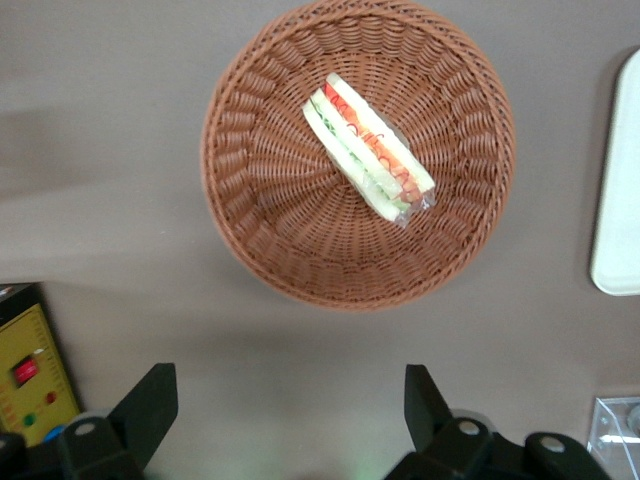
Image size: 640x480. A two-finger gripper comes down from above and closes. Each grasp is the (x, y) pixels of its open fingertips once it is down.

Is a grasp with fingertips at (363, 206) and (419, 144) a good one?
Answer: Yes

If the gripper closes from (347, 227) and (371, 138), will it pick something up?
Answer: No

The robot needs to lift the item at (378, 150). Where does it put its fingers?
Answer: [[358, 207], [423, 142]]

